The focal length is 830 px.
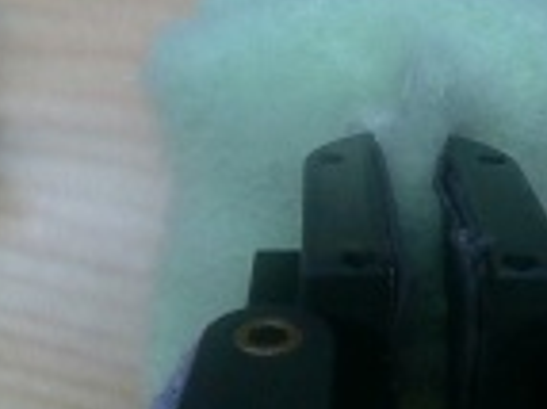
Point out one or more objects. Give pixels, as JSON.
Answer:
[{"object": "green mitten", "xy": [392, 47]}]

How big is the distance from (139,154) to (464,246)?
10.3 centimetres

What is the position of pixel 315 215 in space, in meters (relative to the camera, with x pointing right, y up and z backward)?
(0.004, -0.001, -0.082)

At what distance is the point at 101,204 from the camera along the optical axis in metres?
0.166

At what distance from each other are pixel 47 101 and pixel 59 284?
0.142 ft

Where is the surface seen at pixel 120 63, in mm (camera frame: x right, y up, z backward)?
(-33, 31, -183)

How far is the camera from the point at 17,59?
186mm

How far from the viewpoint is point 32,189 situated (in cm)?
16.9

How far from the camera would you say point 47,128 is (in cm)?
17.6

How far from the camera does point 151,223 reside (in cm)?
16.3

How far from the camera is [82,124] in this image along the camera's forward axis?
0.578ft

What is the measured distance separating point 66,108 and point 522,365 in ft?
0.419

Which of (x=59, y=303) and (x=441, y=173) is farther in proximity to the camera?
(x=59, y=303)

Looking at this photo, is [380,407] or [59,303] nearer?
[380,407]

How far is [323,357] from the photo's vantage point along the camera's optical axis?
0.067 metres

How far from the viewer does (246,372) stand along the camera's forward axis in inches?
2.61

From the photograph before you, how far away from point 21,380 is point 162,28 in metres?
0.082

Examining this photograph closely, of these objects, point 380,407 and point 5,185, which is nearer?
point 380,407
